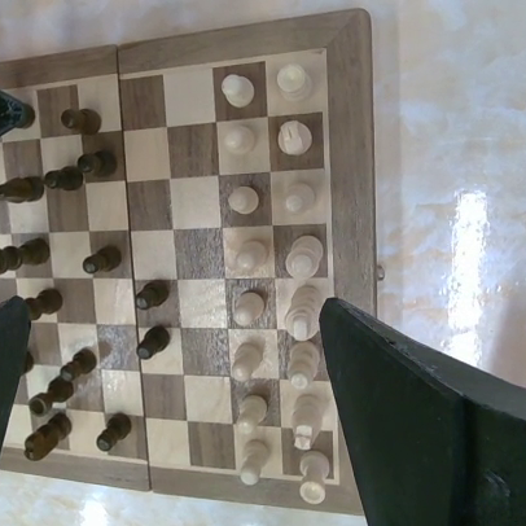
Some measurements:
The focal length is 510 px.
Tell me: right or left, which direction moves the gripper away from the dark pawn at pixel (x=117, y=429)?
=> Right.
which way do i move the gripper sideways to get away from the brown-and-cream checked wooden chessboard at pixel (x=160, y=209)?
=> Right.
Taking the dark pawn as the starting point, is the brown-and-cream checked wooden chessboard at pixel (x=160, y=209) up or down in the frame?
=> Up.
Would the fingertips end up beyond the dark pawn if the gripper moved forward exactly 5.4cm? Reply YES or NO.
=> YES.
